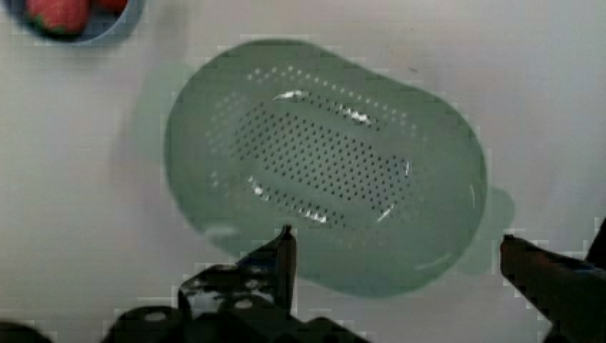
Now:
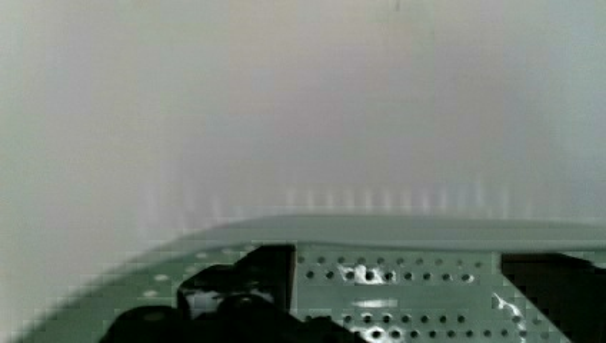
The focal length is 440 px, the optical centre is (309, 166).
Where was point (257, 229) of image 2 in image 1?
out of view
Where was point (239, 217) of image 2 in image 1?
out of view
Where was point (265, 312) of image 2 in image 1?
on the gripper
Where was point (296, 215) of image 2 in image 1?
out of view
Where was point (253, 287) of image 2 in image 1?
on the gripper
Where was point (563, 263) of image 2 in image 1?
on the gripper
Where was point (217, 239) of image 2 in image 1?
out of view
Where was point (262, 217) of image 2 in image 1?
out of view
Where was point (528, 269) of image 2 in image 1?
moved
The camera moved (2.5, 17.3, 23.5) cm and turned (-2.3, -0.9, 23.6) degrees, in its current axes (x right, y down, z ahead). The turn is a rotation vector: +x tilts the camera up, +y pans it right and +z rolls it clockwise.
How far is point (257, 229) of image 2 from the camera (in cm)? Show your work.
In image 1: out of view, so can't triangulate
Estimated depth ≈ 20.1 cm
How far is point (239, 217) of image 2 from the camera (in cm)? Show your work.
In image 1: out of view, so can't triangulate
Estimated depth ≈ 20.1 cm
